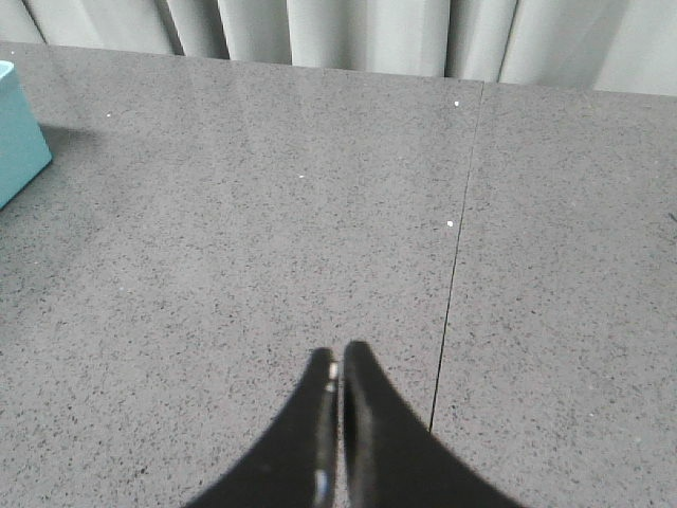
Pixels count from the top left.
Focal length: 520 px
Q: What distance is there between the surface at <636, 116> and the surface at <457, 470> (meters)?
A: 0.566
Q: What distance is there between the surface at <102, 232> and the surface at <396, 40> (meters)?
A: 0.374
Q: What distance is there between the surface at <263, 153> and the surface at <85, 188> (meters)?
A: 0.175
Q: ok so the surface at <407, 386> and the surface at <457, 470>, which one is further away from the camera in this shot
A: surface at <407, 386>
Q: How far away from the viewer does the surface at <636, 116> sit (meters)?
A: 0.530
Q: Range to the surface at <85, 188> (meters)?
A: 0.508
Q: Does the surface at <102, 232> lie farther from the camera than the surface at <396, 40>? Write 1 for yes and 0 for no.
A: 0
Q: What depth does the camera see the surface at <263, 153> at (meters)?
A: 0.529
